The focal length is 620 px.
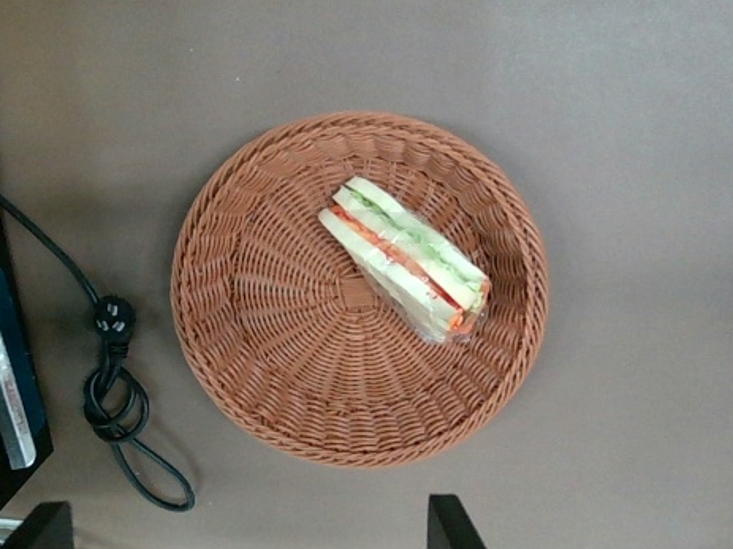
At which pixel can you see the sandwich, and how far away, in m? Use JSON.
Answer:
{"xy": [404, 260], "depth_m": 0.427}

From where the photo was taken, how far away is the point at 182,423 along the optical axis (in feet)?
1.864

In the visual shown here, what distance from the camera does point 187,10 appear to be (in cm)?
47.1

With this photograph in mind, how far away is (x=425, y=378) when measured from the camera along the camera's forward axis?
545 millimetres

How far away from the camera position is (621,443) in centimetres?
57.2

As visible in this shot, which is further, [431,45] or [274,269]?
[274,269]

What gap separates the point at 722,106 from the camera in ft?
1.608

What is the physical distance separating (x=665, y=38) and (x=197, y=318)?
0.421 meters

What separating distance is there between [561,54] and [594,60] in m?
0.026

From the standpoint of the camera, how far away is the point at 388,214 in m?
0.452

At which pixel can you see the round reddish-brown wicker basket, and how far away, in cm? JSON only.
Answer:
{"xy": [271, 336], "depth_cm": 53.0}

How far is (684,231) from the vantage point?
51.7cm

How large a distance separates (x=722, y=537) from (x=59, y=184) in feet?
2.273

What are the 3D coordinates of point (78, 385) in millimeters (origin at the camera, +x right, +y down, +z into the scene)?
(-270, 104, 557)

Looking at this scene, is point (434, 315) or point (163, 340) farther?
point (163, 340)

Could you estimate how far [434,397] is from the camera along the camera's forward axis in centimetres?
54.0

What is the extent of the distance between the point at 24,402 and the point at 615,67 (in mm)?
546

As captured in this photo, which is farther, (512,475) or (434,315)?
(512,475)

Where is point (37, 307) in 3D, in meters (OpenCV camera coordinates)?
(-0.297, 0.030, 0.537)
